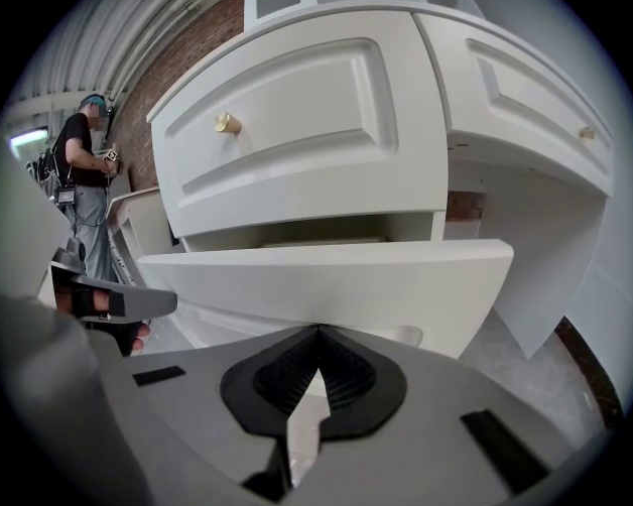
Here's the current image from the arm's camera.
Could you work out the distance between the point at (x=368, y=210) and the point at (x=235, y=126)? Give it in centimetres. That's roughly 15.0cm.
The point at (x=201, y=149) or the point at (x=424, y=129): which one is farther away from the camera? It's the point at (x=201, y=149).
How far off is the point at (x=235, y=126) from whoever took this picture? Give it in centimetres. 11.0cm, roughly.
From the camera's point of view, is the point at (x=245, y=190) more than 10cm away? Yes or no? Yes
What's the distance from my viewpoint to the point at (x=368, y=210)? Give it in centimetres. Roughly 12.8cm from the viewpoint.
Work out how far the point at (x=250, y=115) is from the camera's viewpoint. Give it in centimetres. Estimated at 11.1cm.
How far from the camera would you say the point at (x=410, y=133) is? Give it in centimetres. The depth is 9.1cm.
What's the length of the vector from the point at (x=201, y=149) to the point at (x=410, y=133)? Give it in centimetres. It's about 22.2cm.
